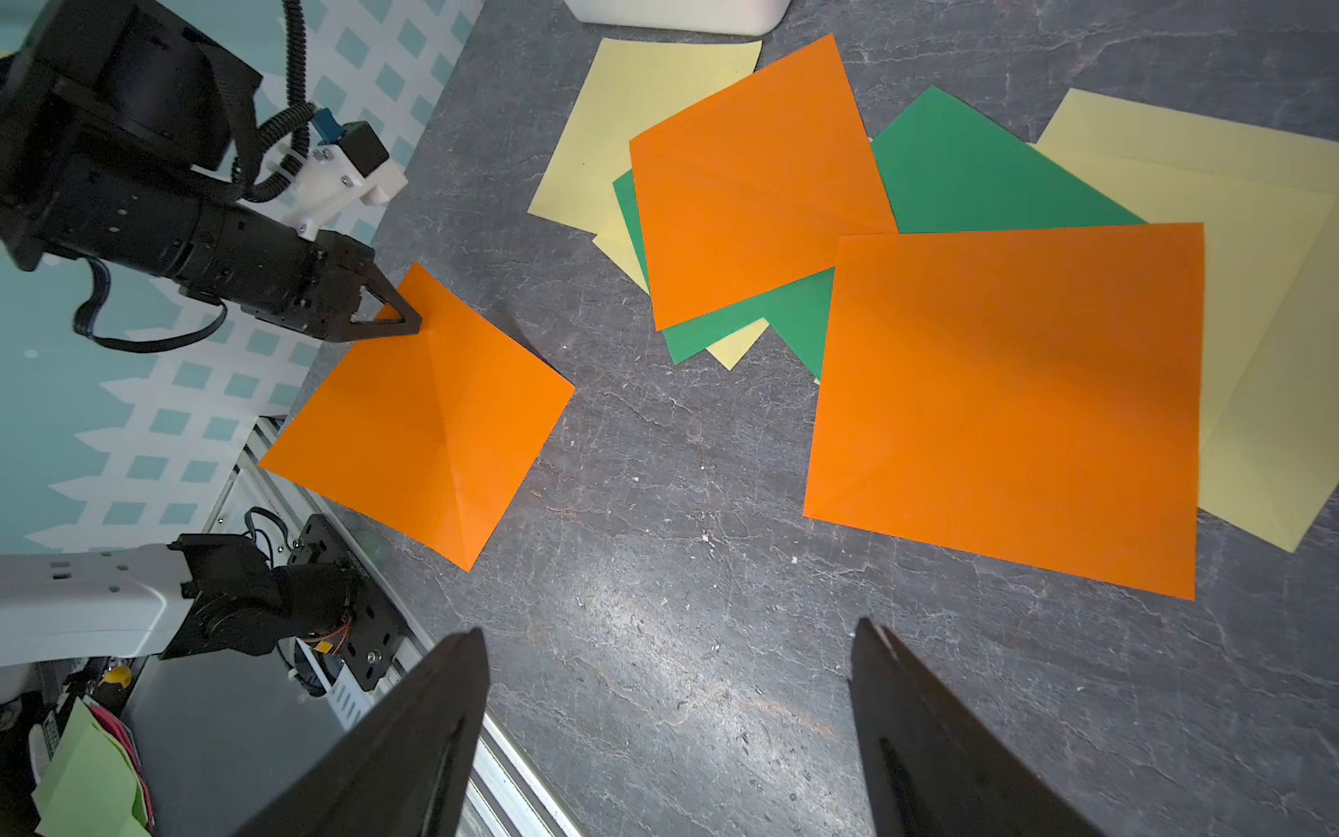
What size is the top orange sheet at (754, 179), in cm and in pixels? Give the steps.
Physical size ≈ 19.0 cm
Opposite edges: (641, 222), (867, 138)
Size in the image = sqrt((867 - 641)^2 + (222 - 138)^2) = 241 px
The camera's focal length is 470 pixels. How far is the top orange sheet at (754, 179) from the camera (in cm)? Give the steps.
Distance = focal length * physical size / size in the image = 470 * 19.0 / 241 = 37.1 cm
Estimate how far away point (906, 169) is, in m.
0.34
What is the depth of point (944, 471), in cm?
29.0
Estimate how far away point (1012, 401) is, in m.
0.28
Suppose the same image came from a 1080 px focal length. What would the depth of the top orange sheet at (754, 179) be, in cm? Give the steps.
Distance = focal length * physical size / size in the image = 1080 * 19.0 / 241 = 85.1 cm
